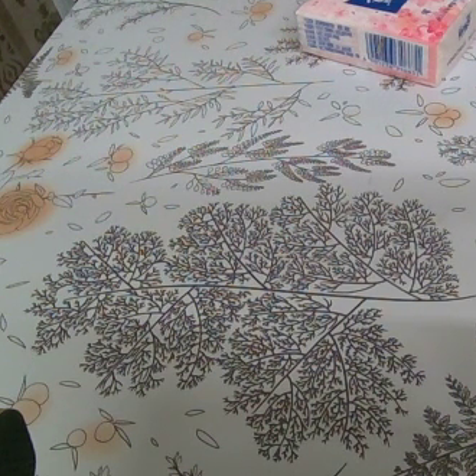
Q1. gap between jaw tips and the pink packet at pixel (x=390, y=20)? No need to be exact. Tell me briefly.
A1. About 8 inches from the pink packet at pixel (x=390, y=20).

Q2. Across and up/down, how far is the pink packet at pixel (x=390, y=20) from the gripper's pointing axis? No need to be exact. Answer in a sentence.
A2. In the gripper's frame, pointing the fingers straight at the pink packet at pixel (x=390, y=20) calls for a shift of 2 inches right and 2 inches up.

